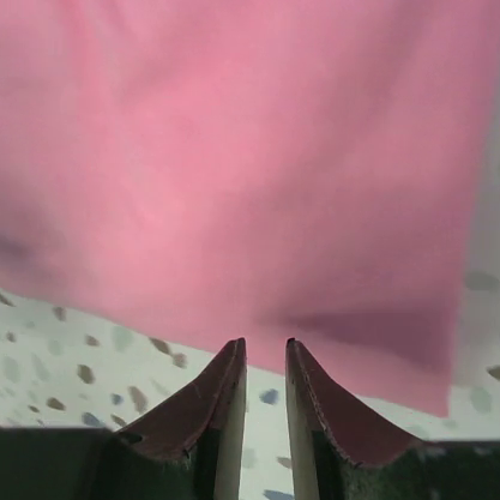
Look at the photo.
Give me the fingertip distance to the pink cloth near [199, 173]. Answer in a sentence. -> The Euclidean distance from the gripper fingertips to the pink cloth near [199, 173] is 7.5cm.
